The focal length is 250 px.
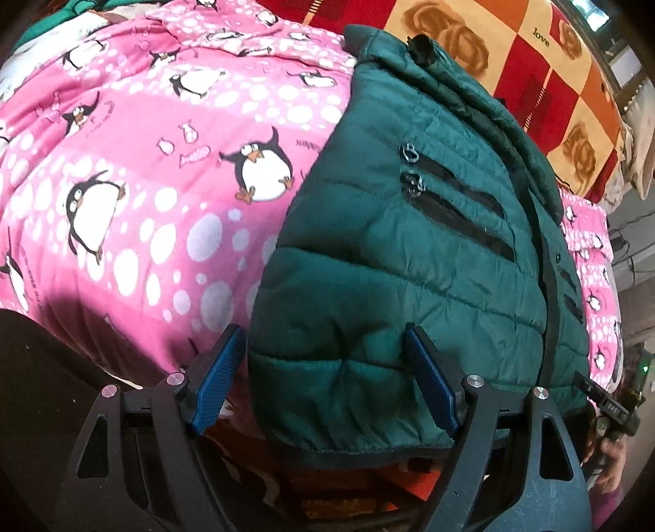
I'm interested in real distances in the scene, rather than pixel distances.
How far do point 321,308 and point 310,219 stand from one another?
39 mm

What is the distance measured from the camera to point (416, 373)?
0.306ft

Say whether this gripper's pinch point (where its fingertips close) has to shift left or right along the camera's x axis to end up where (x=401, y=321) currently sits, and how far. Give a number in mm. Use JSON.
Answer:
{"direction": "right", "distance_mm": 35}

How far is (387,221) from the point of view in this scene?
120mm

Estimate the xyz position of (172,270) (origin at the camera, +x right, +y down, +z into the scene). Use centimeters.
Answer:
(-7.7, 0.1, 11.1)

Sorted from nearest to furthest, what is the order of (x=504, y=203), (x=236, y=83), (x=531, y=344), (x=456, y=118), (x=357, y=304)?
(x=357, y=304)
(x=531, y=344)
(x=236, y=83)
(x=504, y=203)
(x=456, y=118)

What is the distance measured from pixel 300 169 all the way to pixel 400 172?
0.194ft

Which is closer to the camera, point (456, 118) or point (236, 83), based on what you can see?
point (236, 83)

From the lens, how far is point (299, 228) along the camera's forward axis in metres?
0.11

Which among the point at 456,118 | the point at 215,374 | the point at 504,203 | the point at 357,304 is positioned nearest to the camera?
the point at 215,374

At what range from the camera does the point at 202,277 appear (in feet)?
0.38

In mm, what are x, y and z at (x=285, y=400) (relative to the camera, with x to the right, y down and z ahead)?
(-15, 53, 90)

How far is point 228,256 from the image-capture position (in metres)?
0.12

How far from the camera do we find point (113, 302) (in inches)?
3.93

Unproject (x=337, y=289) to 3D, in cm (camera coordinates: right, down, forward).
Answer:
(0.5, 0.8, 10.3)

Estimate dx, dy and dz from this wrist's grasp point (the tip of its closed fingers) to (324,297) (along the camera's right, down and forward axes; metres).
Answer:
(0.000, -0.023, -0.029)

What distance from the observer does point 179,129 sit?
0.13 m

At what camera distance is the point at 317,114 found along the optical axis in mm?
165

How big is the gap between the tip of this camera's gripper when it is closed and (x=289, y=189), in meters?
0.08

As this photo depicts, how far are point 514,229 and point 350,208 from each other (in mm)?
160

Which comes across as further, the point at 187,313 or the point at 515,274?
the point at 515,274

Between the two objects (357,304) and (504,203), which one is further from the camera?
(504,203)

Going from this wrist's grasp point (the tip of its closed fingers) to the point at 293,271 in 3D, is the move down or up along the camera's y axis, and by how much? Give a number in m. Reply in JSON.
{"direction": "up", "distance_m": 0.034}

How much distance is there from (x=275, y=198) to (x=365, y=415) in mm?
117

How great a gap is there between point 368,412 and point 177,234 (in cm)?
12.6

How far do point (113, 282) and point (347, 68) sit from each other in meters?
0.31

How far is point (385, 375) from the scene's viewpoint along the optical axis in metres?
0.10
